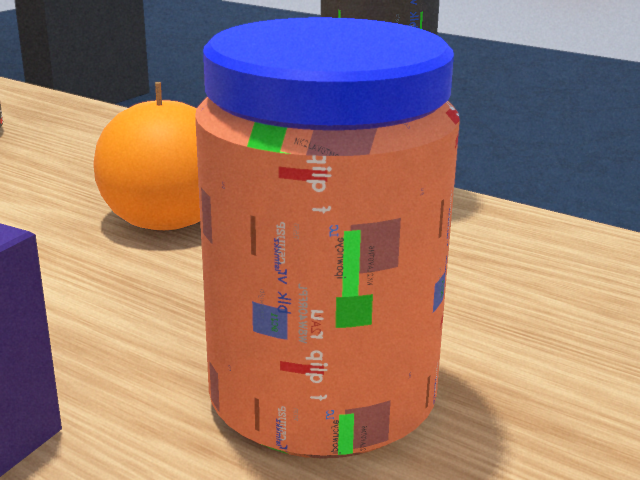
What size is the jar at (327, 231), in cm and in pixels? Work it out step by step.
Real span ≈ 13.1 cm
Edge pixels: (327, 18), (327, 457)
Apparent span = 457 - 18 = 439 px
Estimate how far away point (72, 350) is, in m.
0.321
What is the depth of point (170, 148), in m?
0.381
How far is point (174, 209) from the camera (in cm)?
38.9
